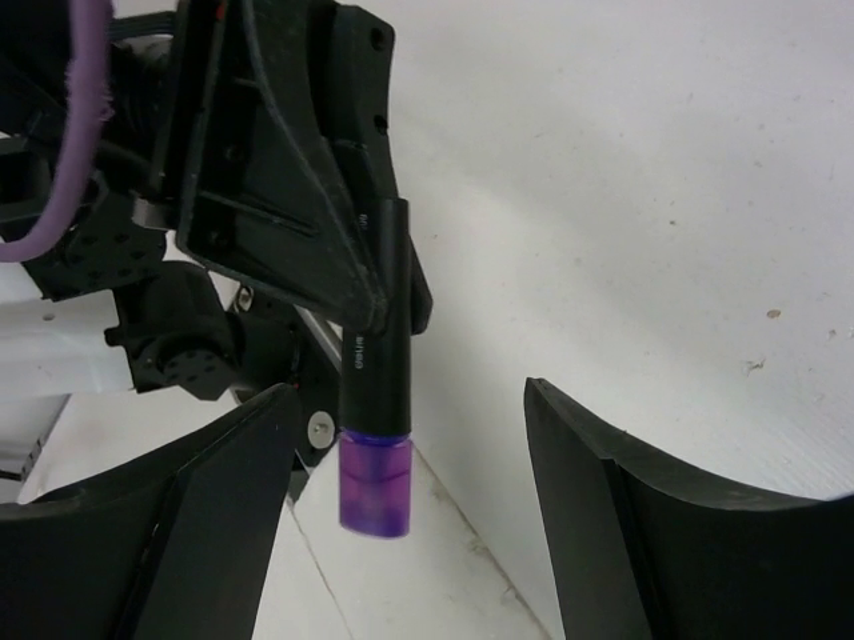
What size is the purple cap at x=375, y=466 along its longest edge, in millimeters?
I'd put the purple cap at x=375, y=466 at 32 mm.
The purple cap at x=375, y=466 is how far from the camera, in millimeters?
The camera is 162 mm from the purple cap at x=375, y=466.
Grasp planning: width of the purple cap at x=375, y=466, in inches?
Around 0.9 in, I'd say.
